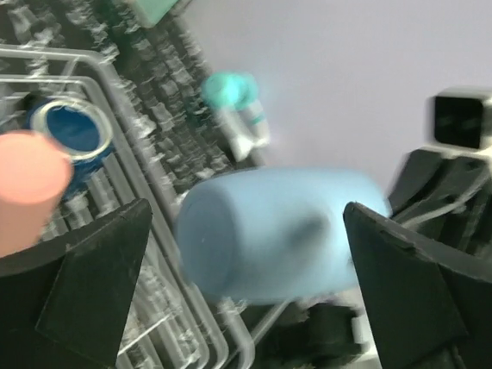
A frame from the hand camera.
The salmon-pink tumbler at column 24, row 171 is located 19.8 cm from the end effector's fingertips.
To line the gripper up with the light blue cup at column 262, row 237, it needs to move 0.6 cm right.
